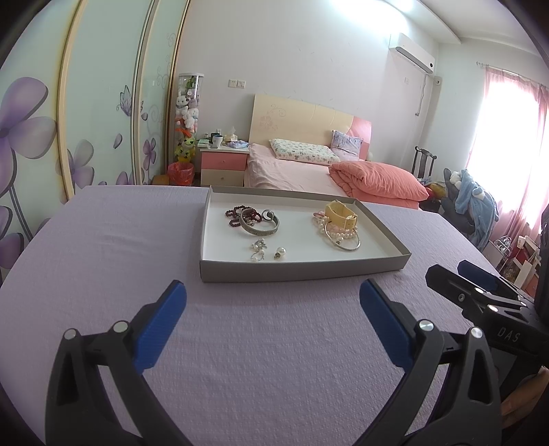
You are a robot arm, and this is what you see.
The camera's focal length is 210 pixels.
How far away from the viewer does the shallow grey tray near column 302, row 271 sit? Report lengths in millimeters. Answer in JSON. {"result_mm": 251}
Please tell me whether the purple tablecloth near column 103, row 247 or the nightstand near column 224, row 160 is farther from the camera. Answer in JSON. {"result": "nightstand"}
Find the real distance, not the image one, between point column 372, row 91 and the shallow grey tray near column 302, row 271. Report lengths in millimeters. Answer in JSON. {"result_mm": 2763}
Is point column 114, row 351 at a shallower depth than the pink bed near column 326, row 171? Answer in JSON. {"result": true}
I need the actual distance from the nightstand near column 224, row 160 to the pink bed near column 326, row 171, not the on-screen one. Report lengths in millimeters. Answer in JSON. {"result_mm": 945}
